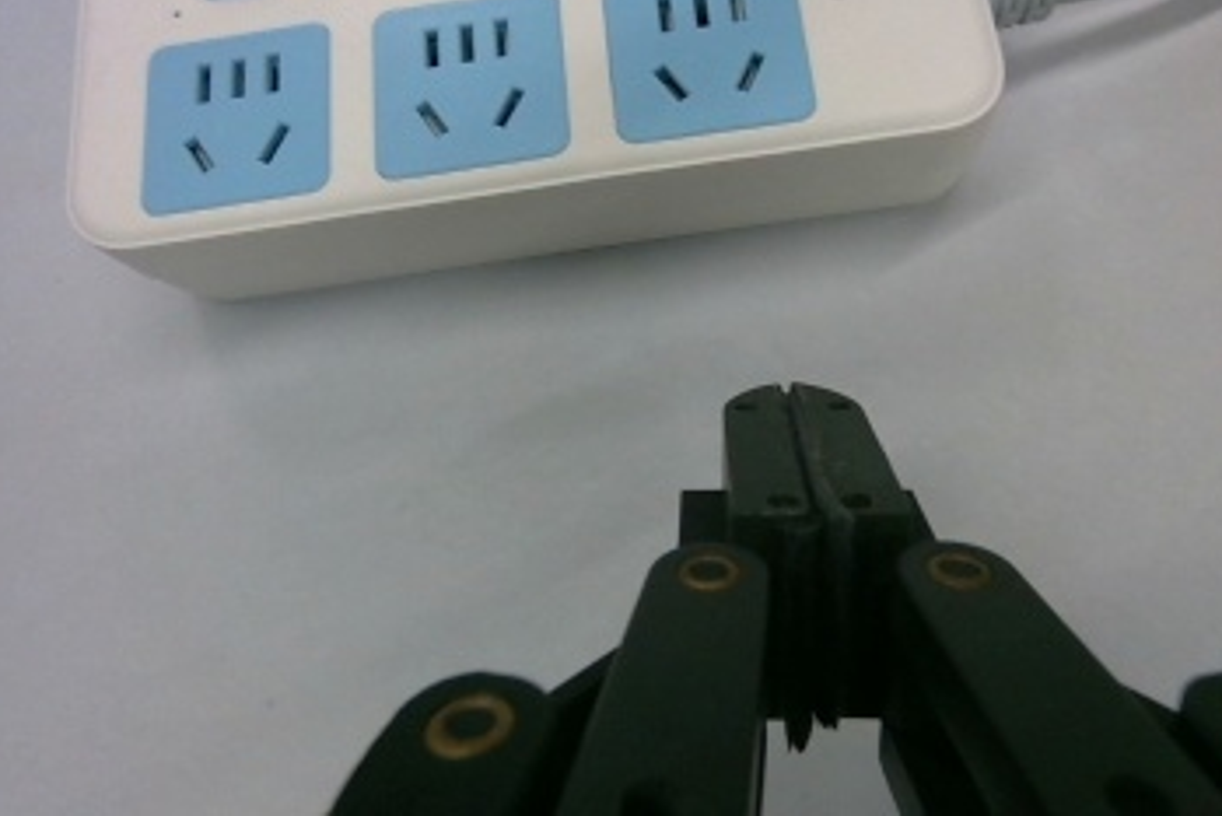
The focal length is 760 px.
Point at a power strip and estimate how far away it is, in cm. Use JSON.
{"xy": [344, 127], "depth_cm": 13.3}
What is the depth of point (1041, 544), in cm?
14.1
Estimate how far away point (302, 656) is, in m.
0.142
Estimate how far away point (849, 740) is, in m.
0.131
